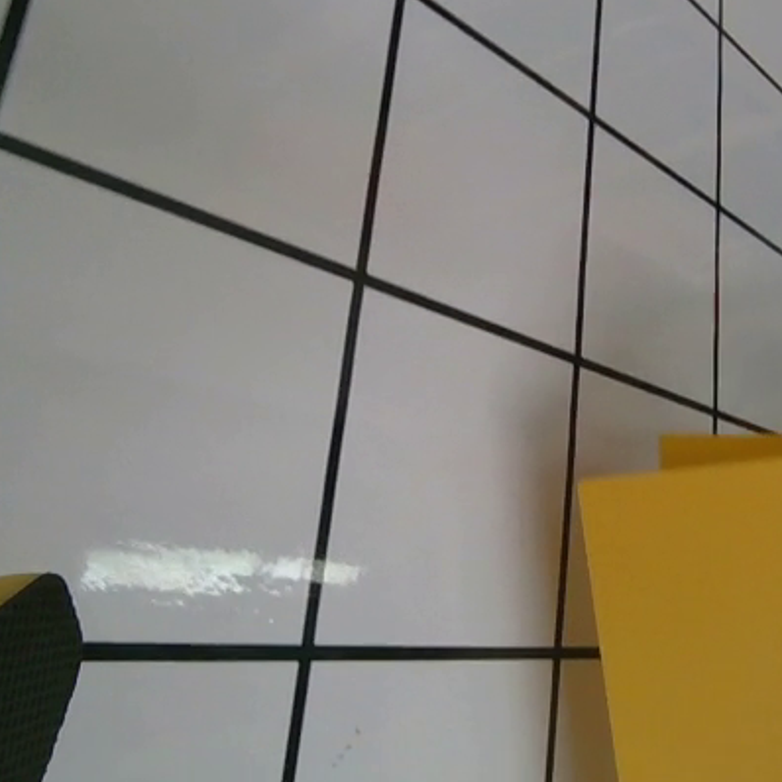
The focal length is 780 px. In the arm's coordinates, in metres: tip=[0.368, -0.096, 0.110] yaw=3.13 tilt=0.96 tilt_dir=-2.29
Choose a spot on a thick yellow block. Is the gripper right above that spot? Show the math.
Thick yellow block: pixel (708, 545)
Spot straight below the gripper: (111, 560)
Offset right in the picture ≈ 0.152 m
Offset up in the picture ≈ -0.001 m
Picture right, in the arm's axes = (cos(yaw), sin(yaw)) = (cos(3.13), sin(3.13)) = (-1.000, 0.012)
Picture up, in the arm's axes = (-sin(yaw), cos(yaw)) = (-0.012, -1.000)
Move = offset right × picture right + offset up × picture up = 0.152 × (-1.000, 0.012) + (-0.001) × (-0.012, -1.000) = (-0.152, 0.003) m
Goal = tip + move = (0.368, -0.096) + (-0.152, 0.003) = (0.216, -0.093) m
Distance to move = √((-0.152)² + 0.003²) = 0.152 m
Lined up (within 0.02 m)? 0.152 ≥ 0.02, so no
